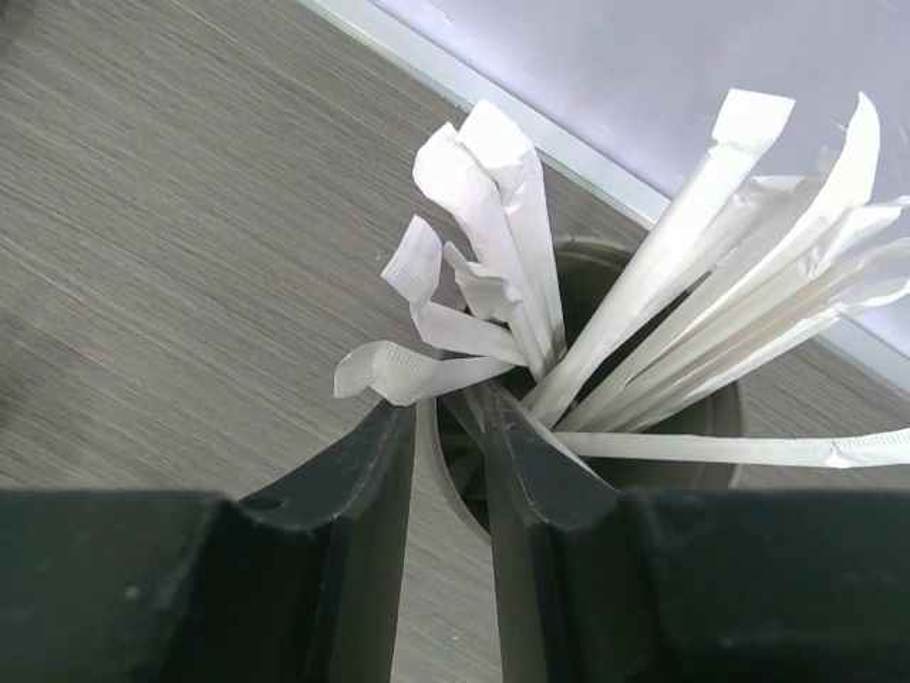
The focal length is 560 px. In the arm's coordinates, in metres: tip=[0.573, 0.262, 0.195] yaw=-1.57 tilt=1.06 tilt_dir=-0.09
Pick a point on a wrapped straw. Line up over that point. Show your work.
Wrapped straw: pixel (491, 214)
Spot straight below the gripper: (446, 407)
Gap right in the image ≈ 0.006 m
Gap up in the image ≈ 0.045 m
Image right, in the arm's axes = (cos(yaw), sin(yaw)) = (cos(-1.57), sin(-1.57)) = (0.001, -1.000)
Image up, in the arm's axes = (-sin(yaw), cos(yaw)) = (1.000, 0.001)
Move = gap right × image right + gap up × image up = 0.006 × (0.001, -1.000) + 0.045 × (1.000, 0.001) = (0.045, -0.006) m
New position = tip + move = (0.573, 0.262) + (0.045, -0.006) = (0.618, 0.256) m
Distance to move = √(0.045² + (-0.006)²) = 0.045 m
Already lined up (within 0.02 m)? 0.045 ≥ 0.02, so no
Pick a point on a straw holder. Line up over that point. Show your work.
Straw holder: pixel (683, 413)
Spot straight below the gripper: (446, 407)
Gap right in the image ≈ 0.090 m
Gap up in the image ≈ 0.003 m
Image right, in the arm's axes = (cos(yaw), sin(yaw)) = (cos(-1.57), sin(-1.57)) = (0.001, -1.000)
Image up, in the arm's axes = (-sin(yaw), cos(yaw)) = (1.000, 0.001)
Move = gap right × image right + gap up × image up = 0.090 × (0.001, -1.000) + 0.003 × (1.000, 0.001) = (0.003, -0.090) m
New position = tip + move = (0.573, 0.262) + (0.003, -0.090) = (0.576, 0.172) m
Distance to move = √(0.003² + (-0.090)²) = 0.090 m
Already lined up (within 0.02 m)? 0.090 ≥ 0.02, so no
